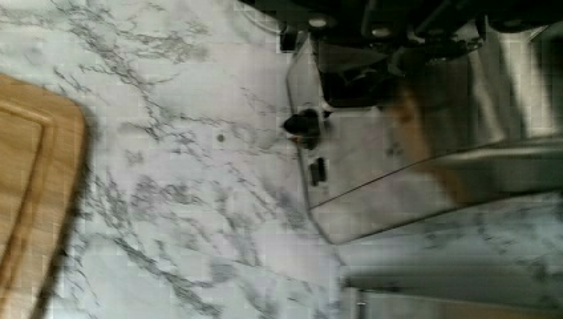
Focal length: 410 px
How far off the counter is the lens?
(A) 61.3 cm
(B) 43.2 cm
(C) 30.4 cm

(C)

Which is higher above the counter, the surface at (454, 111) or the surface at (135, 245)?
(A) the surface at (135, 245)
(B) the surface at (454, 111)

(B)

